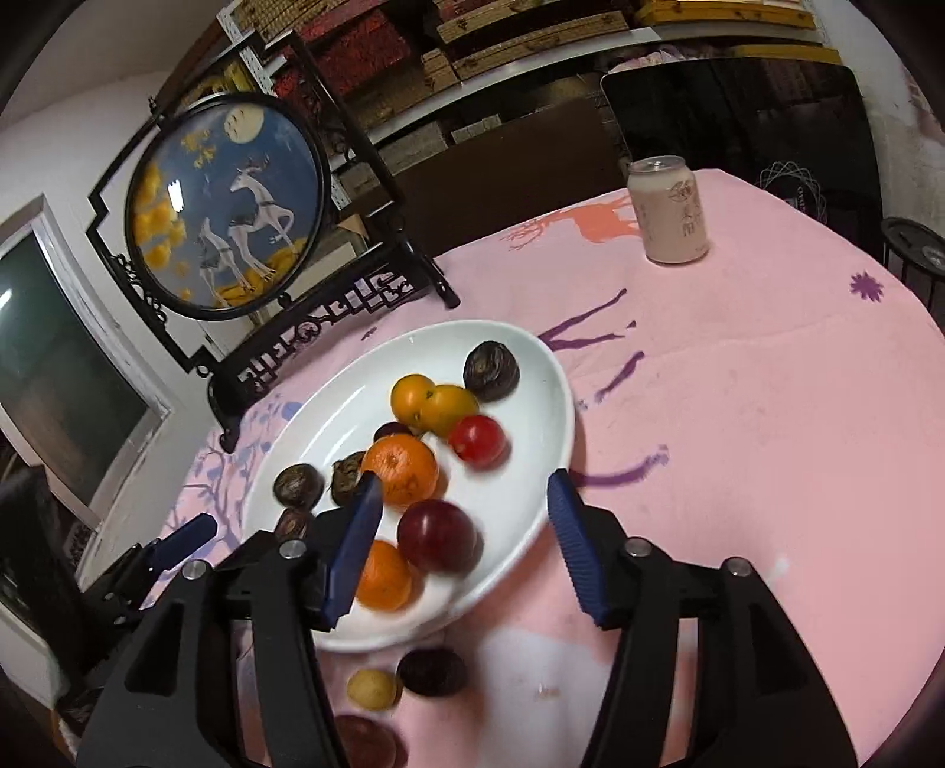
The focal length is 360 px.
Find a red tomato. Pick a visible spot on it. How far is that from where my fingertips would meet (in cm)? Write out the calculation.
Where the fingertips would meet: pixel (471, 486), depth ~ 12.9 cm
Red tomato: pixel (477, 438), depth ~ 19.6 cm
Ahead = object depth - fingertip depth = 19.6 - 12.9 = 6.7 cm
Right of the fingertips ~ 0.4 cm
Down from the fingertips ~ -0.8 cm
Total distance = sqrt(ahead**2 + right**2 + down**2) = sqrt(6.7**2 + 0.4**2 + (-0.8)**2) = 6.8 cm
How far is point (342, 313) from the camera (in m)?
0.463
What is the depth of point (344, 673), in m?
0.148
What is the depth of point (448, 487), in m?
0.214
